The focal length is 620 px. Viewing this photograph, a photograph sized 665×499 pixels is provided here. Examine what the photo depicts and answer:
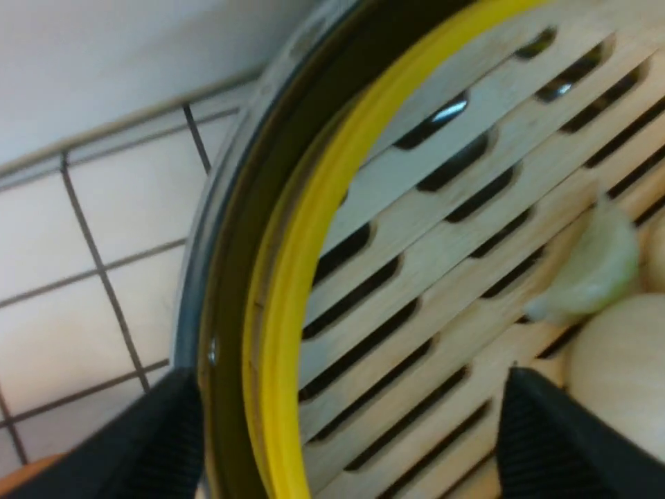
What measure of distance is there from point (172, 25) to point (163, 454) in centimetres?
16.2

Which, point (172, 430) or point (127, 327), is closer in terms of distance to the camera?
point (172, 430)

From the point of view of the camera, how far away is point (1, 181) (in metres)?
0.218

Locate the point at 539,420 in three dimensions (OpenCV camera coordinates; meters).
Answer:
(0.032, 0.027, 0.097)

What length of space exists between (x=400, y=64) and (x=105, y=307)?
0.470ft

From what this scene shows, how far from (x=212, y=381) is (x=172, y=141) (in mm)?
113

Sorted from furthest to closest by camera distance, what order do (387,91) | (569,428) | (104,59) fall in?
(104,59), (387,91), (569,428)

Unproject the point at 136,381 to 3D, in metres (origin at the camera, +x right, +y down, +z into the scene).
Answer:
(-0.070, 0.047, 0.224)

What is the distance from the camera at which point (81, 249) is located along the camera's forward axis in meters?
0.221

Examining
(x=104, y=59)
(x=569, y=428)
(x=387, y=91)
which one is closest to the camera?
(x=569, y=428)

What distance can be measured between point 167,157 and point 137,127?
1.5 centimetres

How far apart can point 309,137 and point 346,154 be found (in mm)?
13

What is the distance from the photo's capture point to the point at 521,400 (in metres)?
0.105

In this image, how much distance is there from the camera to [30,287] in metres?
0.219

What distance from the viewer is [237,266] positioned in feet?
0.465

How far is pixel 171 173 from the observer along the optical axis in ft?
0.737

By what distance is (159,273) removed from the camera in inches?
8.84

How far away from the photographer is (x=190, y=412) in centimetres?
10.4

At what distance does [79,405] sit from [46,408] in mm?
11

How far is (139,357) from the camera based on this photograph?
224mm

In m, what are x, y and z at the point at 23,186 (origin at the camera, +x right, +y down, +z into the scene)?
(-0.107, -0.022, 0.218)

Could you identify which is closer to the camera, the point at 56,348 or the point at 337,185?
the point at 337,185
